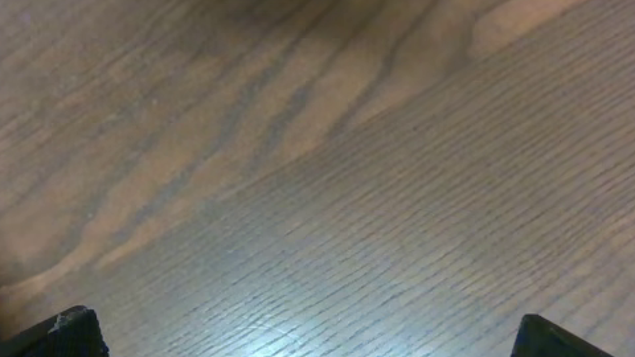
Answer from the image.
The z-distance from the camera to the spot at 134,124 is 21.6 centimeters.
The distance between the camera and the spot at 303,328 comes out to 22.4 centimeters.
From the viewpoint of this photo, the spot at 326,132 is 21.6 centimeters away.
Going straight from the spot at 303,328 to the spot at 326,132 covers 10.3 centimeters.
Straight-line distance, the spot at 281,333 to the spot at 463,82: 15.8 centimeters.
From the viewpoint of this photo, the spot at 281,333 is 22.4 centimeters away.
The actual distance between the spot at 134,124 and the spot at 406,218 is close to 14.7 centimeters.
